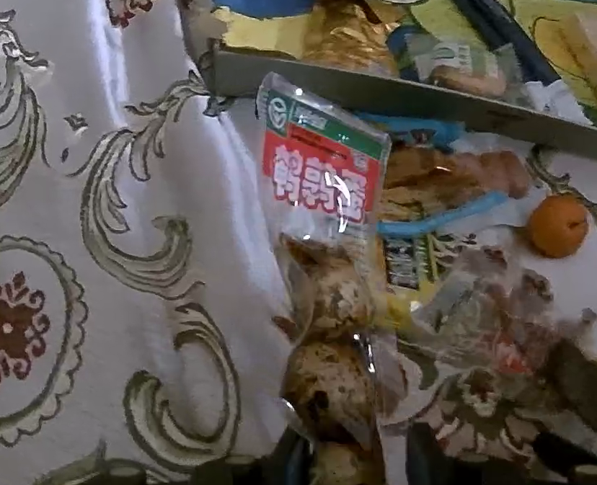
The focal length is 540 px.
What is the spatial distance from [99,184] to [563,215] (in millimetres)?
246

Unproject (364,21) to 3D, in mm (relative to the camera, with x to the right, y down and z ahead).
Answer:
(38, -141, 316)

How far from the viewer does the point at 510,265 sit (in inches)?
10.88

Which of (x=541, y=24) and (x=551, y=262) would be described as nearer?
(x=551, y=262)

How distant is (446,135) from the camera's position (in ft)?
0.958

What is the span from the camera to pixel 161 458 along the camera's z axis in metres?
0.159

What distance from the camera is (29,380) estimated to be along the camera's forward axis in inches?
6.59

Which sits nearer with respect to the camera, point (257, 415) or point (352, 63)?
point (257, 415)

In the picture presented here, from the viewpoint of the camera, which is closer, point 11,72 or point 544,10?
point 11,72

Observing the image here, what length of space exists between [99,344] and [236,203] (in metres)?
0.092

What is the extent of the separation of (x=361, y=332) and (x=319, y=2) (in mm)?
263

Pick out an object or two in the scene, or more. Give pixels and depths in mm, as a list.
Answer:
- red-labelled egg pack [328,313]: 142 mm

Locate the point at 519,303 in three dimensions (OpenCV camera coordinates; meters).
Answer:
(0.112, 0.029, 0.254)

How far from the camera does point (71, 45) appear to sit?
0.248 m

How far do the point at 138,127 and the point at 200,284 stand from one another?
93 mm

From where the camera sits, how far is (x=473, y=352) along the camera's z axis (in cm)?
21.3

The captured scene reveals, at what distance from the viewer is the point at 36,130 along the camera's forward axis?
0.229 m

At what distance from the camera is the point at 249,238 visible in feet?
0.766
